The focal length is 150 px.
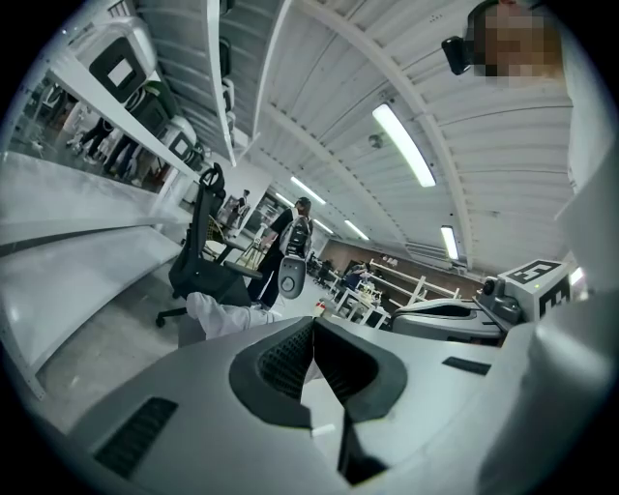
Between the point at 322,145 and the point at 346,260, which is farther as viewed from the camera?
the point at 346,260

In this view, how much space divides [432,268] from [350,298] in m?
2.697

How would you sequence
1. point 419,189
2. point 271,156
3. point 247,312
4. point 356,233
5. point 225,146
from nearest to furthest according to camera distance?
point 247,312
point 225,146
point 419,189
point 271,156
point 356,233

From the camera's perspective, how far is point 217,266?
1.131m

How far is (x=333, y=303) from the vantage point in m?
3.185

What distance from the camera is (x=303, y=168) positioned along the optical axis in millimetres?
3743

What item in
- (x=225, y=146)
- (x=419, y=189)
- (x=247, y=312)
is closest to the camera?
(x=247, y=312)

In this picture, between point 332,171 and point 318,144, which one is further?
point 332,171

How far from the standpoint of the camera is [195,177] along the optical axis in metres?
0.836

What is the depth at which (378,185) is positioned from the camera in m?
2.770

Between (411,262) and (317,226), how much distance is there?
3.196 metres

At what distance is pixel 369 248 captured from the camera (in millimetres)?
4645

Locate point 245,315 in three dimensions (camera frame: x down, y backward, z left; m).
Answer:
(0.118, -0.221, 0.112)

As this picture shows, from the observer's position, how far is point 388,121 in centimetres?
114.0

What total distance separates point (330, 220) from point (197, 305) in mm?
4561

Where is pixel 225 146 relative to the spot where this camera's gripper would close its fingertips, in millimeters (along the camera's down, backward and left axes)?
(-990, -994, 815)

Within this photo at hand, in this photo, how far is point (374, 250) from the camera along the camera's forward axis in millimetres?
4638

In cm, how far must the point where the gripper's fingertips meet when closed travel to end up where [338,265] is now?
465.9

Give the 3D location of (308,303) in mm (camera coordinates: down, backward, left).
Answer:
(1204, -2940, 75)

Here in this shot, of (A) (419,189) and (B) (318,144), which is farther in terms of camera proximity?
(B) (318,144)

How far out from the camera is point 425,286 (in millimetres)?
3374

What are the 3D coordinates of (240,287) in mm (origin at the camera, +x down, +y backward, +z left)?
(342, -1099, 581)

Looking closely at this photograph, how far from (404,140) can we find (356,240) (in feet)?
12.429

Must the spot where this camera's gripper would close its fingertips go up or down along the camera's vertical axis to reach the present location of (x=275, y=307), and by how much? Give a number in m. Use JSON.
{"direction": "down", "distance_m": 0.888}

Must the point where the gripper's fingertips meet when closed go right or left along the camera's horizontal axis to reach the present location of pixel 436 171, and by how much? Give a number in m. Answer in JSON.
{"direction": "right", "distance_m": 1.799}

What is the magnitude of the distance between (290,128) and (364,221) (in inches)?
139.29

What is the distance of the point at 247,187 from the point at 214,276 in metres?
4.656
